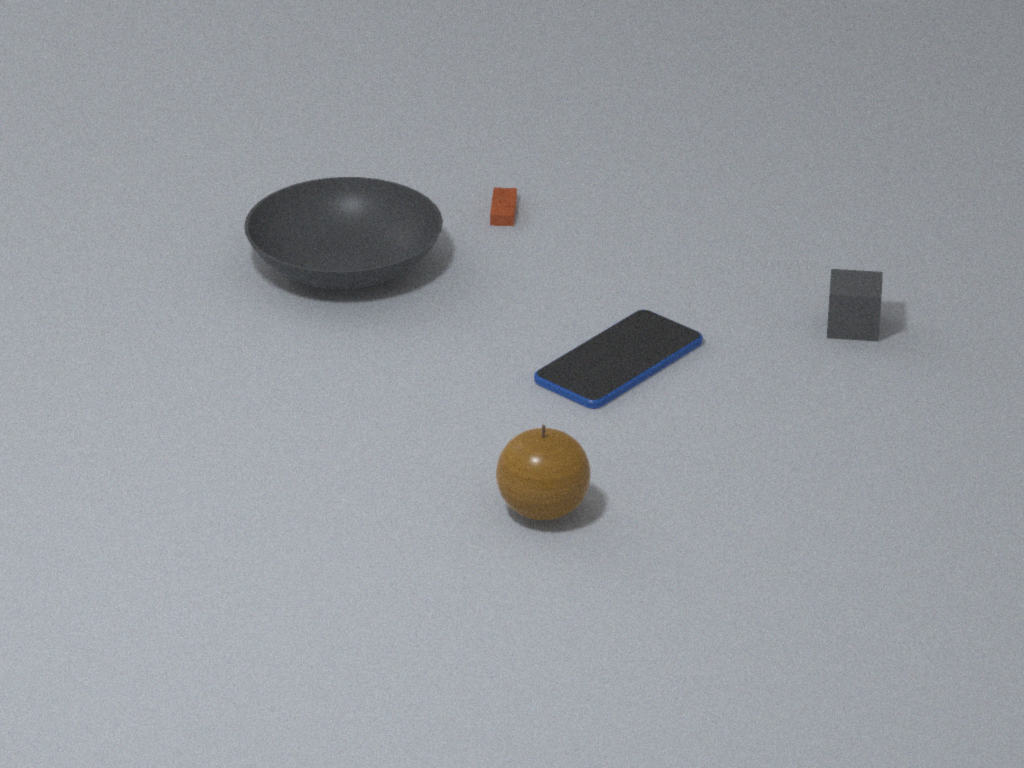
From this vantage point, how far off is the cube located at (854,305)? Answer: 2.52 metres.
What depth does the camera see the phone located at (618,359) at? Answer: 2.50 metres.
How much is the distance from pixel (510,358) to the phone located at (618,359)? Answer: 0.09 metres.
